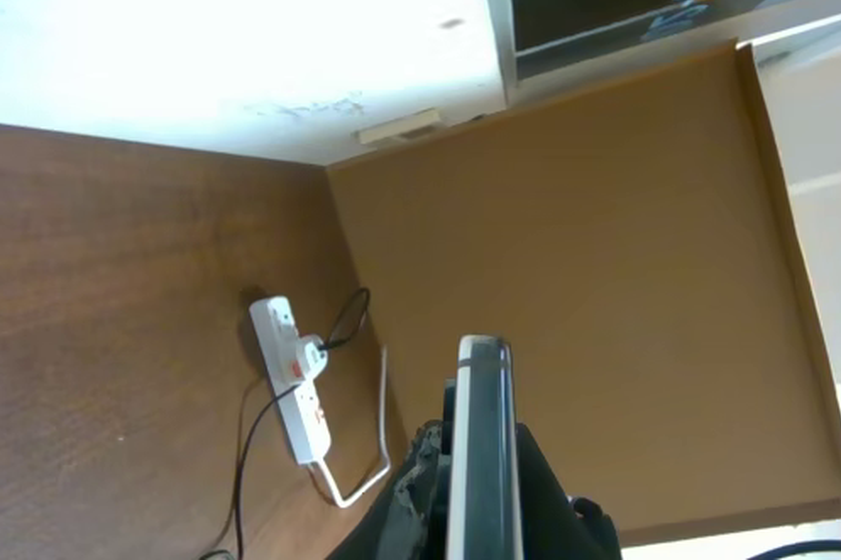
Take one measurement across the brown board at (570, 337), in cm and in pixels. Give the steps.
Physical span ≈ 76.7 cm
Edge pixels: (393, 384), (807, 275)
Span in pixels = √((807 - 393)² + (384 - 275)²) = 428 px
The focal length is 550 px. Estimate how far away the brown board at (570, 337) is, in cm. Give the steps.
Depth = focal length · physical span / span in pixels = 550 · 76.7 / 428 = 98.6 cm
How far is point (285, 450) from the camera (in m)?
0.644
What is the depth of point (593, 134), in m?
0.964
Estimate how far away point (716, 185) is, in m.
0.948
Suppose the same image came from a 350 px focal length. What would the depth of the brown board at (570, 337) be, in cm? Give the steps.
Depth = focal length · physical span / span in pixels = 350 · 76.7 / 428 = 62.7 cm
